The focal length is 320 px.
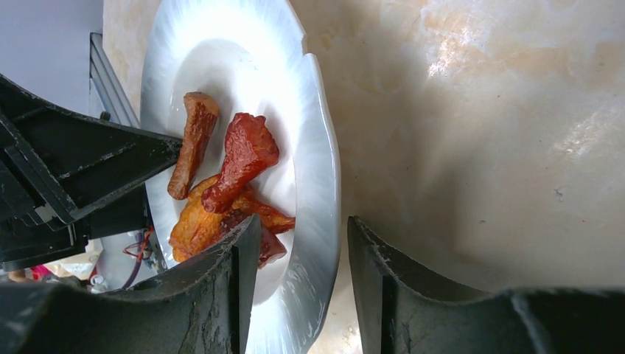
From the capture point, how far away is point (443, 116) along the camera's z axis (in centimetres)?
11.4

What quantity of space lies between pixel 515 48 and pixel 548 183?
0.137 feet

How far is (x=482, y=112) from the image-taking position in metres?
0.105

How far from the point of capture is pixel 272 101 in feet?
0.548

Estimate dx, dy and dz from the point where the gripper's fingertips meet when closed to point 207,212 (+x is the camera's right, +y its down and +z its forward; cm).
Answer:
(-6.2, 0.0, 4.9)

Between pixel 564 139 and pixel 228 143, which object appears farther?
pixel 228 143

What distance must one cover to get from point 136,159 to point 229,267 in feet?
0.489

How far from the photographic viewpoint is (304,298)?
12.2 cm

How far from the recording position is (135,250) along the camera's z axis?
0.445 metres

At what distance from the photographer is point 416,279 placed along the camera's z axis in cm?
7.8

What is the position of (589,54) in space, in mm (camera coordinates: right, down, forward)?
(74, -33, 84)

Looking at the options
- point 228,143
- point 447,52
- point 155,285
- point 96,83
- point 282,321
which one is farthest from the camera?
point 96,83

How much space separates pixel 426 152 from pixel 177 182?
157mm

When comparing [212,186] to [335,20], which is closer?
[335,20]

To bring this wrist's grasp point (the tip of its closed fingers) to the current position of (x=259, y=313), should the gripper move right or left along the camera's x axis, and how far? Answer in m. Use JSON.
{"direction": "left", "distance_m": 0.023}

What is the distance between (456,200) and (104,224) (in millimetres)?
331

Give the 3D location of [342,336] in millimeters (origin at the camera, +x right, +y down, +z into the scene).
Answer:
(16, 84, 168)

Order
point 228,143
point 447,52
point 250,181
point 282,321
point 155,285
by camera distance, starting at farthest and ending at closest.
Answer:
point 250,181 → point 228,143 → point 282,321 → point 447,52 → point 155,285

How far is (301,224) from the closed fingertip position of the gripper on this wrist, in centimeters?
3.0

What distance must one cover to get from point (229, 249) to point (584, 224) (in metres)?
0.104

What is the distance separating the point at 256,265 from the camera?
5.13 inches

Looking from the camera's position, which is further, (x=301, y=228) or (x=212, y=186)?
(x=212, y=186)

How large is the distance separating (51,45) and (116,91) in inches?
5.89

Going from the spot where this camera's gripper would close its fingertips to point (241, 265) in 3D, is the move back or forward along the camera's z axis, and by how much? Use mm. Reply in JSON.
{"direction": "back", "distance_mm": 46}

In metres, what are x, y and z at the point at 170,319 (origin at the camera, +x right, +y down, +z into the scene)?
(-0.024, 0.023, 0.053)

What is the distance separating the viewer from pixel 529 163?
0.097 meters

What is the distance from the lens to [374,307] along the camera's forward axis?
8.7 cm
